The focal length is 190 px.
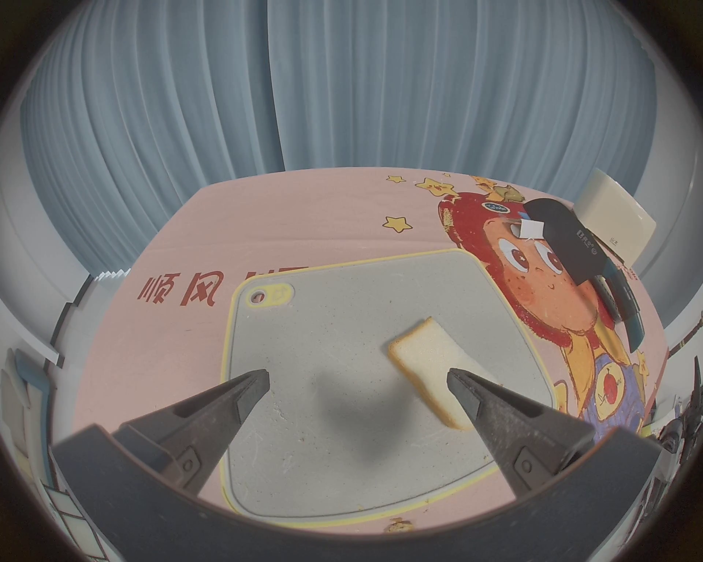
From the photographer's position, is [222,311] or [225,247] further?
[225,247]

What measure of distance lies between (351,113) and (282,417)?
3.246 feet

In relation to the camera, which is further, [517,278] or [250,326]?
[517,278]

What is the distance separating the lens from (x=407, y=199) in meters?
0.29

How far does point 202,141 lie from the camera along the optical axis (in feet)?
2.08

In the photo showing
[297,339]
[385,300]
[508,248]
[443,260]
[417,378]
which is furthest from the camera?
[508,248]

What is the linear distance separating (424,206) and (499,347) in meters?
0.23

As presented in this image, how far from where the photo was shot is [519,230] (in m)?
0.24

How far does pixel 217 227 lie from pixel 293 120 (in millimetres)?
694

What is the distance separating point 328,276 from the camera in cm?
18.1

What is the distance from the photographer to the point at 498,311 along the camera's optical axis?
5.98 inches

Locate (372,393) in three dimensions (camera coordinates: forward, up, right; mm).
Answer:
(116, -74, 14)

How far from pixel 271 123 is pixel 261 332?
2.959 feet

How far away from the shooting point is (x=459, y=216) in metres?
0.26

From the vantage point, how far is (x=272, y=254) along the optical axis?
0.21 metres

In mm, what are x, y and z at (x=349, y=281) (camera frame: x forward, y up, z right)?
(177, 0, -3)

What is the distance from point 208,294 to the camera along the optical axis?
0.17 m

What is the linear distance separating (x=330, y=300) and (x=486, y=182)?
486 millimetres

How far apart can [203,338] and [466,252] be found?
0.942ft

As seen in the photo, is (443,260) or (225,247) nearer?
(443,260)

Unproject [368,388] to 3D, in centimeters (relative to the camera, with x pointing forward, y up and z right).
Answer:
(11.8, -7.2, 1.1)

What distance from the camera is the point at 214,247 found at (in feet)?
0.72

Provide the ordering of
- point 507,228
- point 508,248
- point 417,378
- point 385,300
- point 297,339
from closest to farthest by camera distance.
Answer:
point 417,378, point 297,339, point 385,300, point 508,248, point 507,228
